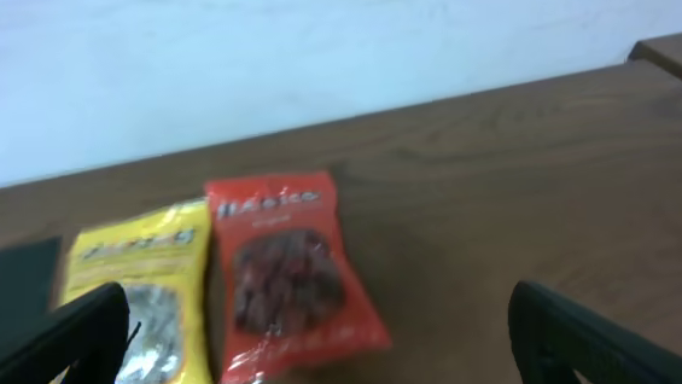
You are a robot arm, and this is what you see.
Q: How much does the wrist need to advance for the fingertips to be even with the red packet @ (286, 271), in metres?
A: 0.156 m
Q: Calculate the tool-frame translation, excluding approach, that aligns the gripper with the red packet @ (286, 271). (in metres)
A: 0.020 m left; 0.113 m down
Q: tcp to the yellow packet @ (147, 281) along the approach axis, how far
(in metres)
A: 0.150 m
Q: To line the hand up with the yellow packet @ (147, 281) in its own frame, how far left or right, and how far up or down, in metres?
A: 0.120 m left; 0.119 m down
